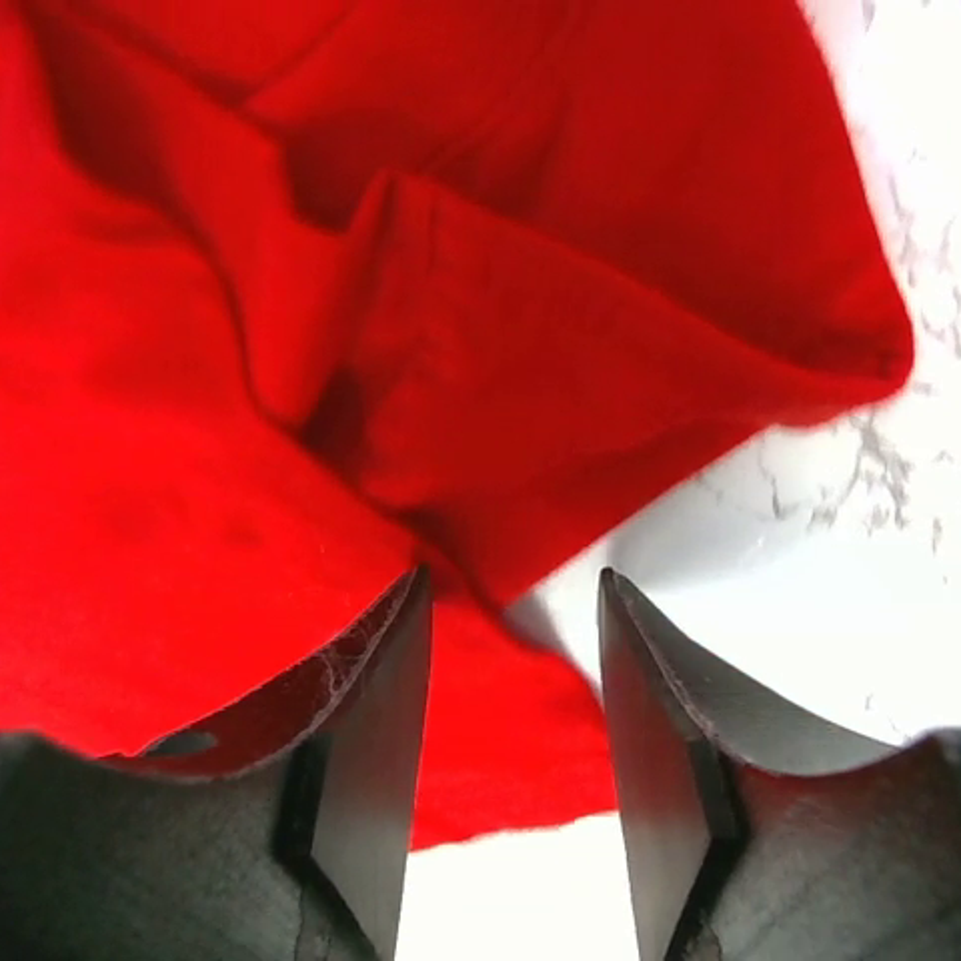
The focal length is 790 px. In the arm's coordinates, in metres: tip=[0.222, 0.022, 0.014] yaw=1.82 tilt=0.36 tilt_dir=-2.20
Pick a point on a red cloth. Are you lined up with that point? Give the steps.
Red cloth: at (289, 299)
Going straight down, the gripper lands at: (516, 579)
Error right in the image ≈ -0.035 m
Error up in the image ≈ 0.055 m
Image right, in the arm's axes = (cos(yaw), sin(yaw)) = (cos(1.82), sin(1.82)) = (-0.247, 0.969)
Image up, in the arm's axes = (-sin(yaw), cos(yaw)) = (-0.969, -0.247)
Move = error right × image right + error up × image up = -0.035 × (-0.247, 0.969) + 0.055 × (-0.969, -0.247) = (-0.045, -0.048) m
Target = tip + move = (0.222, 0.022) + (-0.045, -0.048) = (0.177, -0.026) m
Distance to move = √((-0.045)² + (-0.048)²) = 0.066 m
Lined up (within 0.02 m)? 0.066 ≥ 0.02, so no
